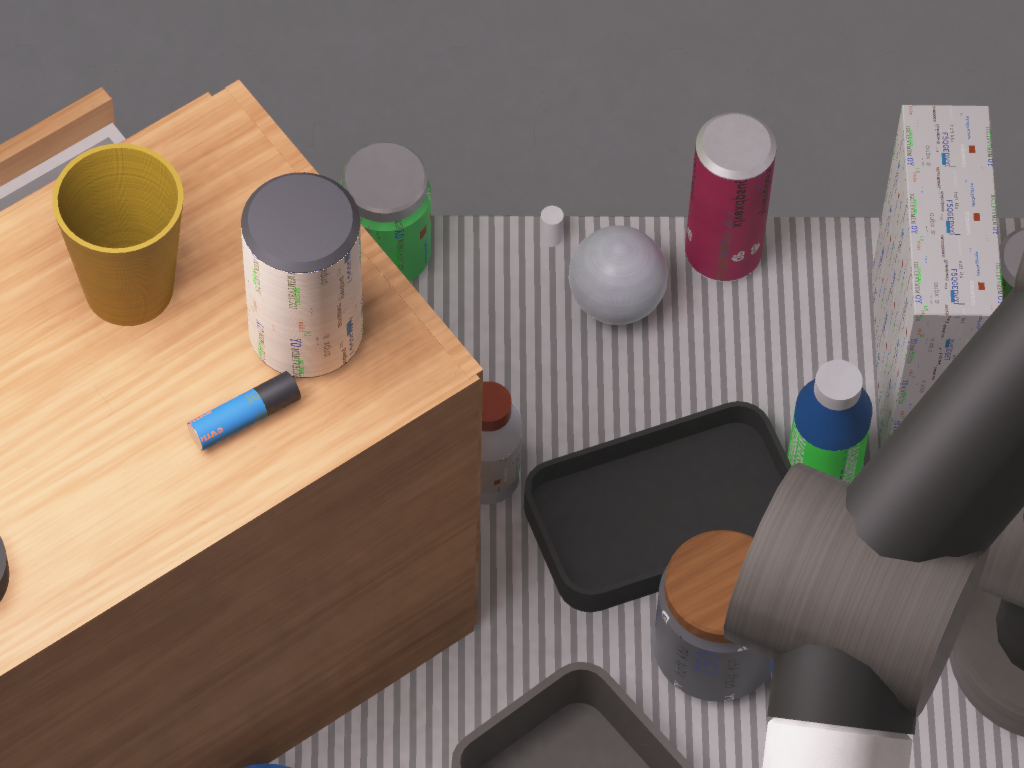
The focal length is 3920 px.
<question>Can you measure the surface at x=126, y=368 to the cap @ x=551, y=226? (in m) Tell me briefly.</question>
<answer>Between the surface at x=126, y=368 and the cap @ x=551, y=226, the distance is 0.49 meters.</answer>
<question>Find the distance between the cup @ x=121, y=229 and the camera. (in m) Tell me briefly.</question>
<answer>The camera sees the cup @ x=121, y=229 at a depth of 2.27 meters.</answer>
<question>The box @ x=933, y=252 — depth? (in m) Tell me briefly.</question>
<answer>Seen from the camera, the box @ x=933, y=252 lies at a depth of 2.45 meters.</answer>
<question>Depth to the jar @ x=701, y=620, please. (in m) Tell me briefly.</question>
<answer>Along the camera's viewing axis, the jar @ x=701, y=620 is 2.43 meters out.</answer>
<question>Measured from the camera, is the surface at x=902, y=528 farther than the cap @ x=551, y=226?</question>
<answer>nope</answer>
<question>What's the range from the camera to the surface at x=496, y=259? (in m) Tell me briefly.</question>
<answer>From the lens, the surface at x=496, y=259 is about 2.68 meters away.</answer>
